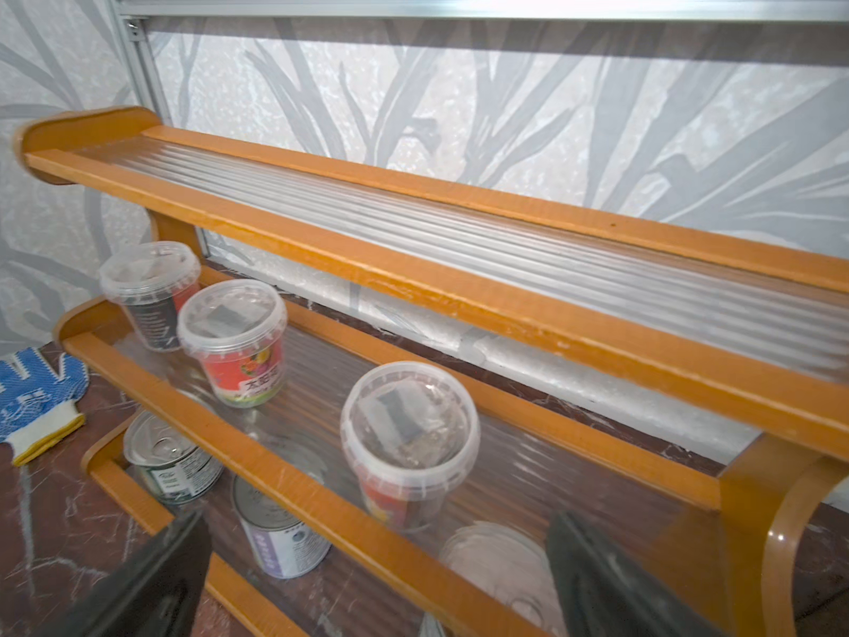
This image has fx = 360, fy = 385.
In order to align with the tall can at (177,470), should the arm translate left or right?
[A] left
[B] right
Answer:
A
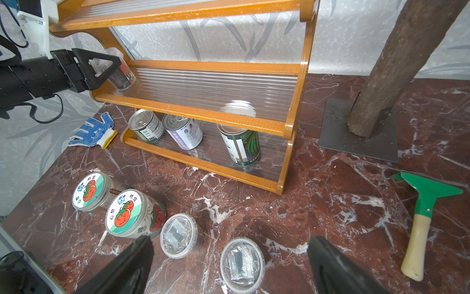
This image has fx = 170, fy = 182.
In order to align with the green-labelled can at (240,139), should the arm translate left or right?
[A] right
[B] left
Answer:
A
